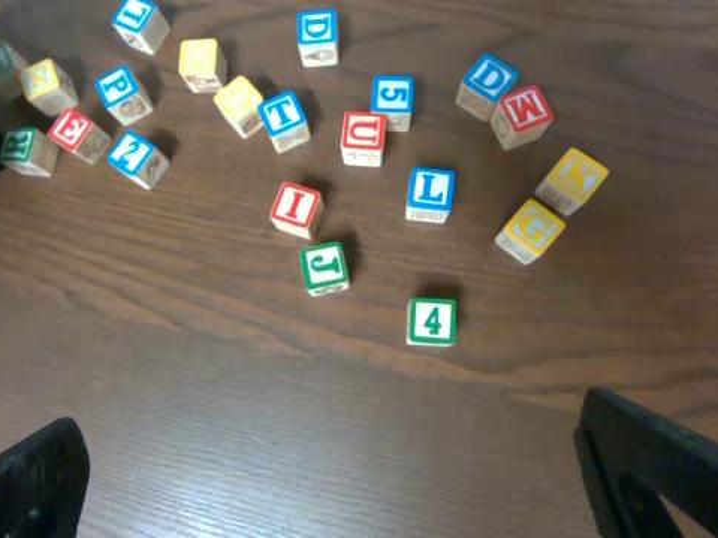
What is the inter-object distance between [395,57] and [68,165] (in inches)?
11.46

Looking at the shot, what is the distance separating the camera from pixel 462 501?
335mm

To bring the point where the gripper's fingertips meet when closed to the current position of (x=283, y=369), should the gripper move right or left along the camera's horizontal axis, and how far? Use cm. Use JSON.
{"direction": "left", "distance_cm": 4.7}

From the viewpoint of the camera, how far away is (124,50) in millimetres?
412

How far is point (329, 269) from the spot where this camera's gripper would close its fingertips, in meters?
0.245

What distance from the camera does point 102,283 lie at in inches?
14.62

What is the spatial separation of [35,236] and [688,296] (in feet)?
1.647

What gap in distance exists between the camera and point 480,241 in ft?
1.211

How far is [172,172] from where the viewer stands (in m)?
0.388

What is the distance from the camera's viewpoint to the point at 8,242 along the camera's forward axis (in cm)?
38.1

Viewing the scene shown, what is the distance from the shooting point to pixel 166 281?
37.0 cm

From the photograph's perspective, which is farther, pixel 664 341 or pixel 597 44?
pixel 597 44

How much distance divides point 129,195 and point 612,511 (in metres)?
0.392

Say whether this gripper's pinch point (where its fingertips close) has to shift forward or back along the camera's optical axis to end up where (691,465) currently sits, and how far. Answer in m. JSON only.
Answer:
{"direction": "back", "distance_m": 0.024}

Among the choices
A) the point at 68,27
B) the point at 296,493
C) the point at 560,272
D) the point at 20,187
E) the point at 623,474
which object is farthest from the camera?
the point at 68,27

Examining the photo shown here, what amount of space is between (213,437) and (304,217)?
0.173 meters

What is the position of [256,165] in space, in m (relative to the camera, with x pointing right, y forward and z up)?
(-0.083, 0.387, 0.084)

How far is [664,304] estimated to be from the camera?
1.171 feet

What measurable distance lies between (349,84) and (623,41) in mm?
217

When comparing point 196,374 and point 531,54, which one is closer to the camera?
point 196,374

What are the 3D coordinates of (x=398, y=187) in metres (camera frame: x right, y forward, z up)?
(0.029, 0.379, 0.063)

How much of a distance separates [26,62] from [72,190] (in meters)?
0.128

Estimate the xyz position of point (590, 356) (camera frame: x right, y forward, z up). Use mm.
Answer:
(159, 351, -61)

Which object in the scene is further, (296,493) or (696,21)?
(696,21)

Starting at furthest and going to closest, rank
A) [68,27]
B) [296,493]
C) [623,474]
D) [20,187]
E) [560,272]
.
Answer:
[68,27] > [20,187] > [560,272] > [296,493] > [623,474]

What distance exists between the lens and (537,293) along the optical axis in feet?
1.183

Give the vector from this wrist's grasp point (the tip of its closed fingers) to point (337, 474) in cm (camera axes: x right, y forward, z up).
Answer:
(-0.7, 24.5, -11.0)
